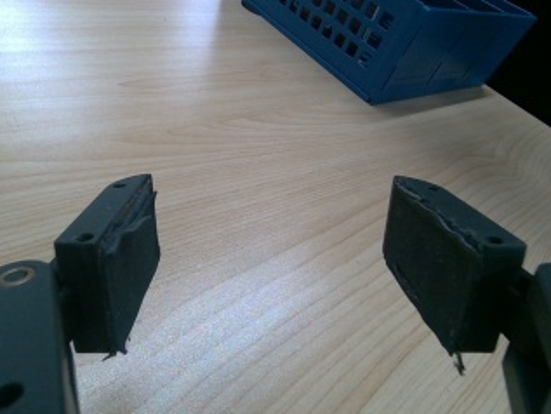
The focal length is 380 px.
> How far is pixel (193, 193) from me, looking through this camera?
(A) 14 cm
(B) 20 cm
B
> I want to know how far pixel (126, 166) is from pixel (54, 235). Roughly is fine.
6 cm
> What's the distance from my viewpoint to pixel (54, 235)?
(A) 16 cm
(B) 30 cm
A
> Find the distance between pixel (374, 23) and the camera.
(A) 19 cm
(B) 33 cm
B
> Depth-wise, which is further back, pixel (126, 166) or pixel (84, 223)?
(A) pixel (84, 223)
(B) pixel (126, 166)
B
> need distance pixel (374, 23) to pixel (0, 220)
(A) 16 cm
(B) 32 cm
B
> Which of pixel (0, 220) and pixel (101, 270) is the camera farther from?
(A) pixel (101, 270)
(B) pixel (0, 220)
B
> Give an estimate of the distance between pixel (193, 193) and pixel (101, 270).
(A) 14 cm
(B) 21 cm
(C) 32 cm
A
